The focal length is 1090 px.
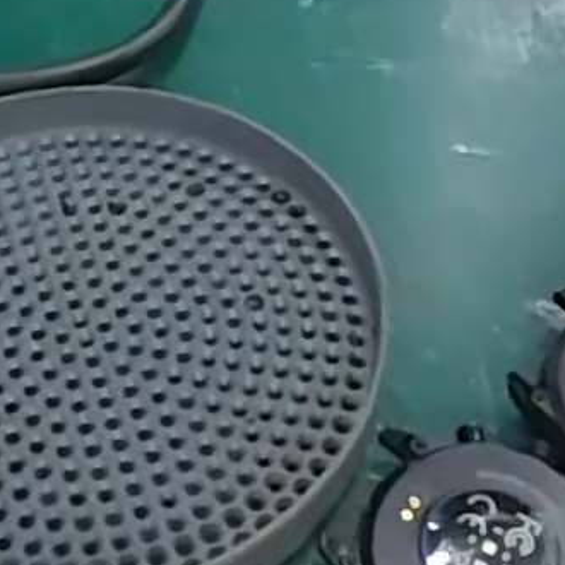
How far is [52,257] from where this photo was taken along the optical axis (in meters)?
0.225

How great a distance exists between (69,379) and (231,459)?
35mm

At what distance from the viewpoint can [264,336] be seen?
0.214 m

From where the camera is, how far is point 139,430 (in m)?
0.201

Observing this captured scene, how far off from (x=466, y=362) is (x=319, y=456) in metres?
0.041

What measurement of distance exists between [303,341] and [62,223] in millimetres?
58

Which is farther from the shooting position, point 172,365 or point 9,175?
point 9,175

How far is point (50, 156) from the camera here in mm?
241

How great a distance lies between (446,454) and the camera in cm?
19.5

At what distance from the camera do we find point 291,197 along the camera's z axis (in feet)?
0.767

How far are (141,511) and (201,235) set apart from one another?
6.3cm

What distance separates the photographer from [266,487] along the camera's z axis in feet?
0.637

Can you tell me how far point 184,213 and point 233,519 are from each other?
71mm

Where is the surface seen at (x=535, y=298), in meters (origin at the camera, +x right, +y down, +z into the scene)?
(0.053, 0.004, 0.228)

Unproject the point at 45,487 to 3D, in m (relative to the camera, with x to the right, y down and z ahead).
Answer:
(-0.042, 0.036, 0.194)

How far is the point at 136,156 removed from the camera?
242mm

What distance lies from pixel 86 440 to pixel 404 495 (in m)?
0.059

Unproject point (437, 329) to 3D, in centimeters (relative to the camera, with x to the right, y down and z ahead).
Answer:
(3.2, 1.0, 22.4)

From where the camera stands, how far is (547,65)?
0.274 meters

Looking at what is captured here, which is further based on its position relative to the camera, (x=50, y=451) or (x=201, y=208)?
(x=201, y=208)

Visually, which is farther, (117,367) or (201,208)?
(201,208)
